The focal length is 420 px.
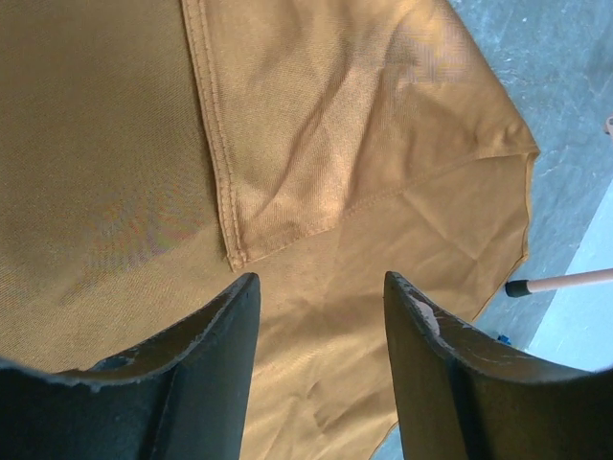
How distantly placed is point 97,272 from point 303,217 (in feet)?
0.312

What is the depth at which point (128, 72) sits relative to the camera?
0.132m

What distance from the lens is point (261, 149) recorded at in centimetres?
17.5

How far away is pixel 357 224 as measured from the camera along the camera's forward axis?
0.238 metres

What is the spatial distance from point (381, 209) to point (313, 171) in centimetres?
6.6

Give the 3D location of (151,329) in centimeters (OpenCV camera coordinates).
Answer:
(-6.4, 4.1, 17.3)

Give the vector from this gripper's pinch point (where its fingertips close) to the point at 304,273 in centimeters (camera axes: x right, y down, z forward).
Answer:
(-0.6, 0.4, 7.4)

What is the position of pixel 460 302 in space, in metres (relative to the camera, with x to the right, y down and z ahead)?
(0.148, 0.069, 0.390)

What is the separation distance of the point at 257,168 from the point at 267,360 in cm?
11.2

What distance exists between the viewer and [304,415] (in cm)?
27.7

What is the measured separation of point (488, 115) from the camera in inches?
11.54

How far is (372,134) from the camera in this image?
0.218m

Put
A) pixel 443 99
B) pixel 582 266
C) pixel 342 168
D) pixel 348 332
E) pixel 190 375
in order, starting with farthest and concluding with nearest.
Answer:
pixel 582 266, pixel 348 332, pixel 443 99, pixel 342 168, pixel 190 375

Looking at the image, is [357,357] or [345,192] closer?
[345,192]

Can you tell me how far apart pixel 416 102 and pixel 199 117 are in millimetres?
133

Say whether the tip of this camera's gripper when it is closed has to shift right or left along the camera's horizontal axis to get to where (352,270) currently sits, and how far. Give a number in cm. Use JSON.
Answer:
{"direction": "right", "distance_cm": 2.4}

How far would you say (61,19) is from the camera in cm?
11.6

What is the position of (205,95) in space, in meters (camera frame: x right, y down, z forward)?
(-0.036, -0.048, 0.150)

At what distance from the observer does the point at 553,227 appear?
52.0cm

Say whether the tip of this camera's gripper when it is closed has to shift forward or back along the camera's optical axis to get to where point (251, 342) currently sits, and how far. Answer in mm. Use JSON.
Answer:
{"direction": "back", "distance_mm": 18}

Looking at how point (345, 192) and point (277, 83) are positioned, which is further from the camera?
point (345, 192)

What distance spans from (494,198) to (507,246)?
0.304 feet

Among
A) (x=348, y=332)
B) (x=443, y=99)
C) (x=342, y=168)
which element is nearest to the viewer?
(x=342, y=168)

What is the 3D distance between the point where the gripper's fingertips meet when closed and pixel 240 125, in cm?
6.9

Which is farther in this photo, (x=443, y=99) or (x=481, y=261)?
(x=481, y=261)

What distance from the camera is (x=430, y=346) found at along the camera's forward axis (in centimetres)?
8.3

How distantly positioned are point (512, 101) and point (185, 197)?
10.57 inches
